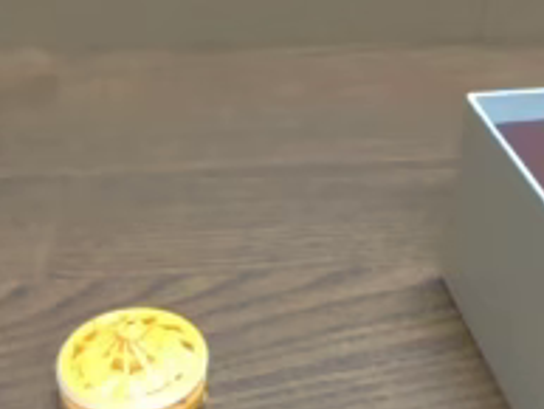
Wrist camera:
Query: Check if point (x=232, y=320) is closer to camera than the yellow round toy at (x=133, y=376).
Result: Nope
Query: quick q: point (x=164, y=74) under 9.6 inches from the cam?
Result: Nope
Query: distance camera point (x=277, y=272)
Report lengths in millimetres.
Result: The depth is 411 millimetres.
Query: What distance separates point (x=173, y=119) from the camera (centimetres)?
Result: 52.8 centimetres.
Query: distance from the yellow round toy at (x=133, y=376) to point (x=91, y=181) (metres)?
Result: The distance is about 0.169 metres.
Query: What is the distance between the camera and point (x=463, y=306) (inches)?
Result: Somewhere near 15.0 inches.
